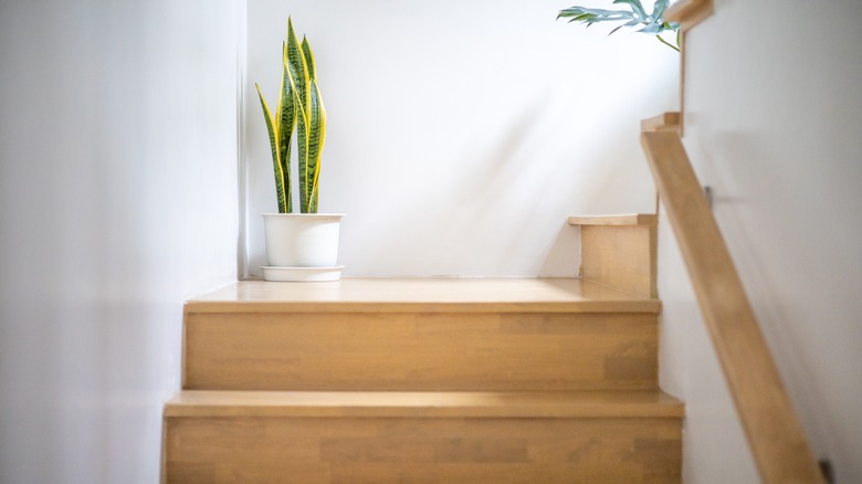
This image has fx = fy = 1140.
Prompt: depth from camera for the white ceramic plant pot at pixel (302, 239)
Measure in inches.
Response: 102.1

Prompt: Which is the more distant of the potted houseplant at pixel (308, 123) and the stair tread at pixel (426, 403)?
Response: potted houseplant

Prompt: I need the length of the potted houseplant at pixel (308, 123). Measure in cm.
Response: 59.5

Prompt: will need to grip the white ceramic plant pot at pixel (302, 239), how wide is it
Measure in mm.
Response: 164

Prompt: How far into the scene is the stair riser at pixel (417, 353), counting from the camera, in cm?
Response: 208.1

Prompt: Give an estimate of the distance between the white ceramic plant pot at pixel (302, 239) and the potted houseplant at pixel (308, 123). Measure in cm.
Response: 26.8

